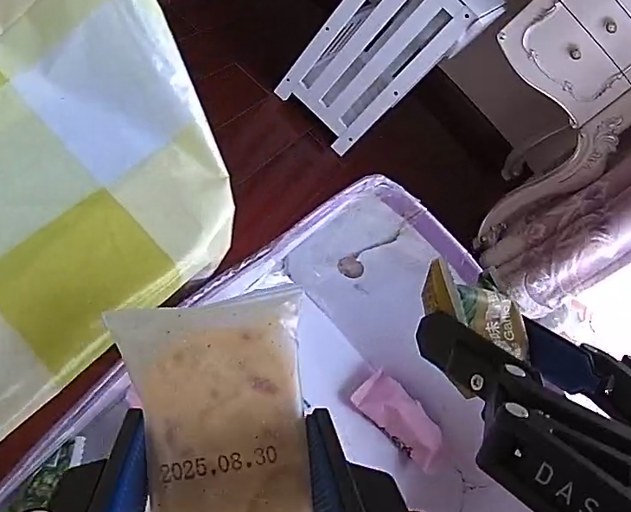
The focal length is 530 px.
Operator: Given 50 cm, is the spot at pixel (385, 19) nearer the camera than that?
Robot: No
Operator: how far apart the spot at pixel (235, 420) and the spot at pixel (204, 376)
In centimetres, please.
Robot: About 1.2 cm, straight-line.
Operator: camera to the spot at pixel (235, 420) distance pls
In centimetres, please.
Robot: 11.3 cm.
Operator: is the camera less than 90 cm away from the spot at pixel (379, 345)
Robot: Yes
